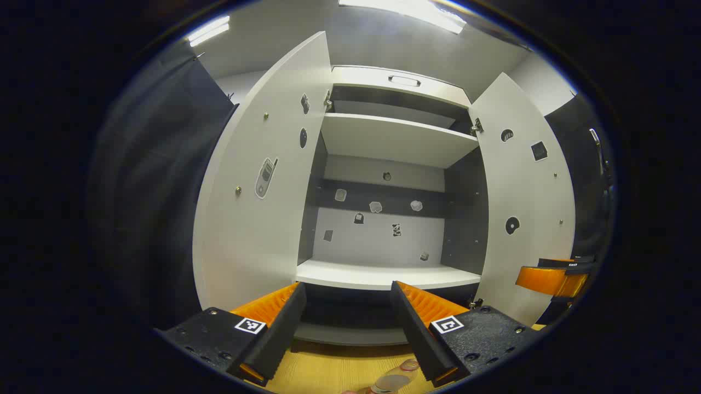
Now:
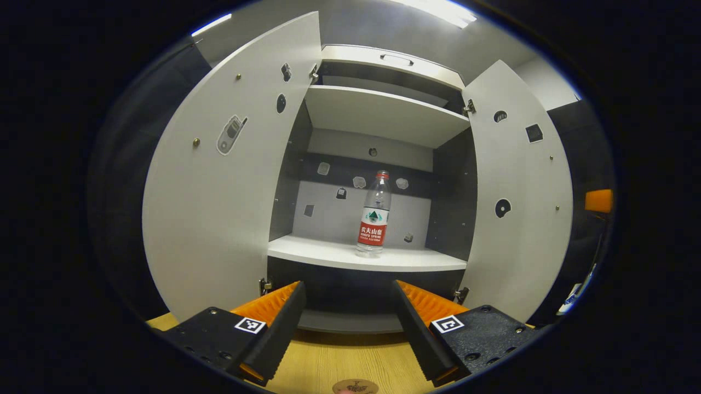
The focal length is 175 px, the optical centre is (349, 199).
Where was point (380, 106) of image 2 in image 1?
[393, 133]
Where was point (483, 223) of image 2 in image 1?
[494, 240]
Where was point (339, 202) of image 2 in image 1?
[357, 227]
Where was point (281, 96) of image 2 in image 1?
[303, 130]
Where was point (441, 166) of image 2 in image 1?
[452, 186]
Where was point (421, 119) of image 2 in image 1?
[432, 143]
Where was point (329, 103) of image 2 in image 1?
[344, 131]
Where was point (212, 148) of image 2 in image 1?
[251, 194]
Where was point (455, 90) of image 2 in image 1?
[462, 108]
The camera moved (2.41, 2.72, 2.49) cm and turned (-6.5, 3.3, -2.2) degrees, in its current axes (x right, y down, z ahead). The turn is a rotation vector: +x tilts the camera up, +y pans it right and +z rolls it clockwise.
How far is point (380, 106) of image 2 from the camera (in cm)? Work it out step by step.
Same point in image 1: (393, 133)
Lens distortion: too large to triangulate
Estimated depth ≈ 42.3 cm
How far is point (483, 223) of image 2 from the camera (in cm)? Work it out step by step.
Same point in image 1: (494, 240)
Lens distortion: too large to triangulate
Estimated depth ≈ 32.2 cm
